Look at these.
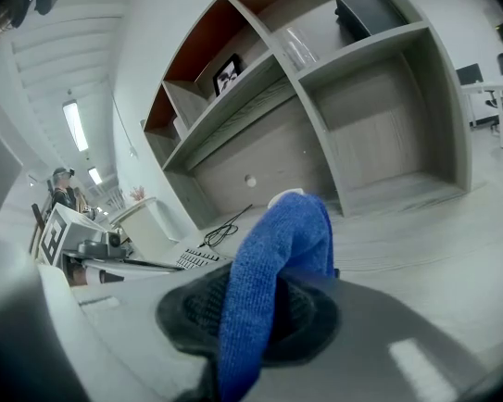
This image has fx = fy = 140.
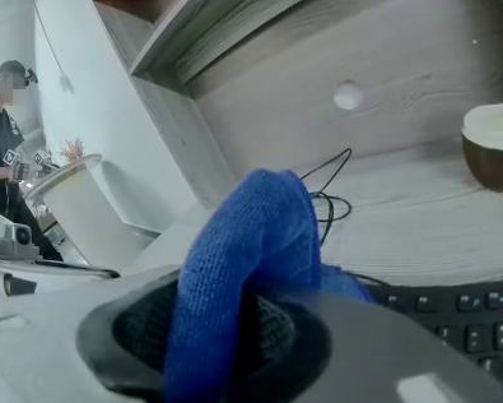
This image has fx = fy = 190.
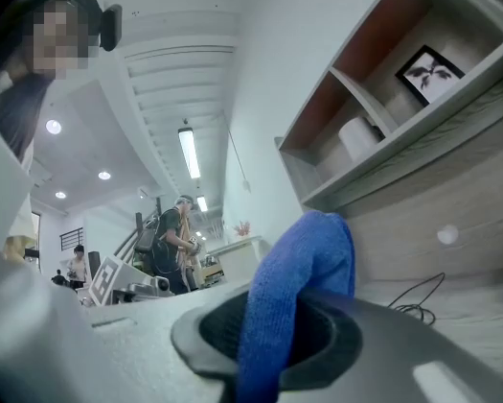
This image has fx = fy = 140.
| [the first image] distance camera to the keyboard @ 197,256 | 0.362 meters |
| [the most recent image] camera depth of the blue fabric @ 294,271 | 0.071 meters |
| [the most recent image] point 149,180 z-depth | 3.243 meters |
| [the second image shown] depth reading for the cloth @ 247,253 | 0.086 meters |
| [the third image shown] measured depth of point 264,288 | 0.068 meters |
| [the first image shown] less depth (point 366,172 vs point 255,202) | Point 366,172 |
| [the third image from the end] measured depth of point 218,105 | 0.281 meters |
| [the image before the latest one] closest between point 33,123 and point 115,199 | Point 115,199 |
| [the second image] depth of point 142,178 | 0.898 meters |
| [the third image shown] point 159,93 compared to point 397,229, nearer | Point 397,229 |
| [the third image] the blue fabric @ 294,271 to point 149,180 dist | 4.095 meters |
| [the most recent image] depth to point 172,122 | 1.940 meters |
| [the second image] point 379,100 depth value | 0.272 meters |
